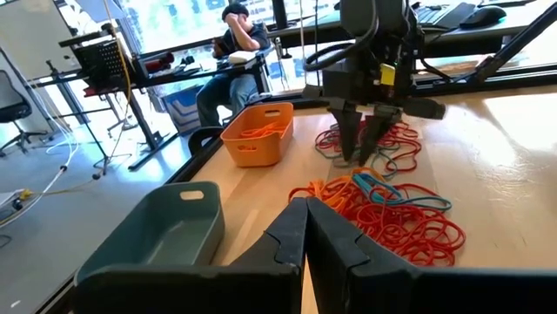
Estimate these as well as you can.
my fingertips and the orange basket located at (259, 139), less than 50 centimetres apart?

Yes.

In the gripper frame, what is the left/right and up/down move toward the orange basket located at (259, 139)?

It's 1.8 inches to the left and 2.7 inches down in the gripper's frame.

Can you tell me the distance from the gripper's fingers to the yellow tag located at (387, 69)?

The gap is 10.8 inches.

